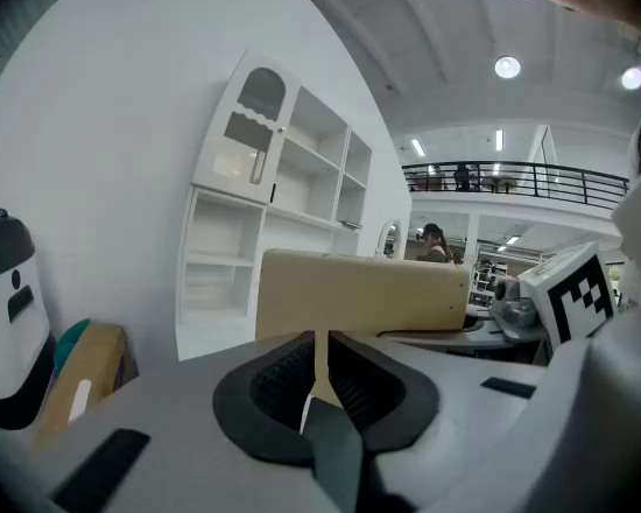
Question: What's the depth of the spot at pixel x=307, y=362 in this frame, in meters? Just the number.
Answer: 0.10

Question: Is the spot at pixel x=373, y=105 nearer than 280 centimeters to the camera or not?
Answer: Yep

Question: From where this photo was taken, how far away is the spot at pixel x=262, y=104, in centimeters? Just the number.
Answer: 55

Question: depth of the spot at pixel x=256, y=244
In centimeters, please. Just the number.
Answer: 70

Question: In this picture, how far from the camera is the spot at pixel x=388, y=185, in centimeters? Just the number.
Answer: 191

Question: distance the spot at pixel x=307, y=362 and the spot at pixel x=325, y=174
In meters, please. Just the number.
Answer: 1.08

